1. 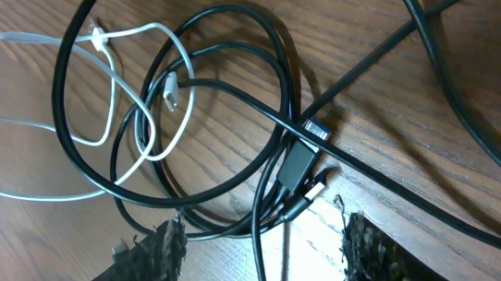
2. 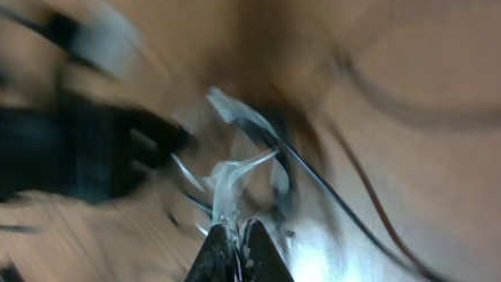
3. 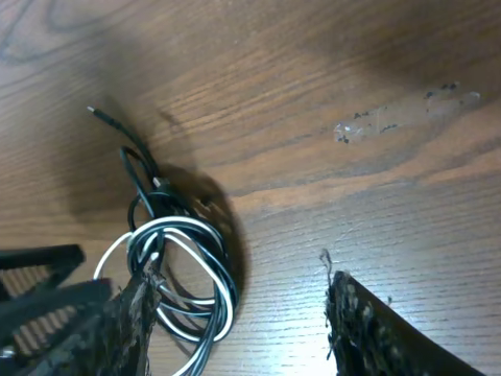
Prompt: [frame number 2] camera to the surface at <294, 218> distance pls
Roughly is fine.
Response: 32 cm.

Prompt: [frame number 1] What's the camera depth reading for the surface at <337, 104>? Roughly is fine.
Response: 15 cm.

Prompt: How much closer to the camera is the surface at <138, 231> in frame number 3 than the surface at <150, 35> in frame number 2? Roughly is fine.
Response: 16 cm.

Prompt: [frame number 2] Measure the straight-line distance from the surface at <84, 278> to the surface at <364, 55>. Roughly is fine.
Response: 42 cm.

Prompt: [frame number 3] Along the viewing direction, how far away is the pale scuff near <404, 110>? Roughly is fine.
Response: 21 cm.

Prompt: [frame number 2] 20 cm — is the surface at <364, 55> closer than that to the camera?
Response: No.

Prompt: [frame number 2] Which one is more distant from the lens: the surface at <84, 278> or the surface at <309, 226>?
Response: The surface at <84, 278>.

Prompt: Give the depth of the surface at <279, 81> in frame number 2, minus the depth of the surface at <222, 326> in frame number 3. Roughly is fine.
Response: 8 cm.

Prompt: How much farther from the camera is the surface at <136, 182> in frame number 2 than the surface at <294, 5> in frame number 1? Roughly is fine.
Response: 9 cm.

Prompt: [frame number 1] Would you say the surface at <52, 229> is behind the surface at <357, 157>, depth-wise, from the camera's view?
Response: Yes.

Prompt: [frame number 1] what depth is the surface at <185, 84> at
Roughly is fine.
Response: 20 cm.

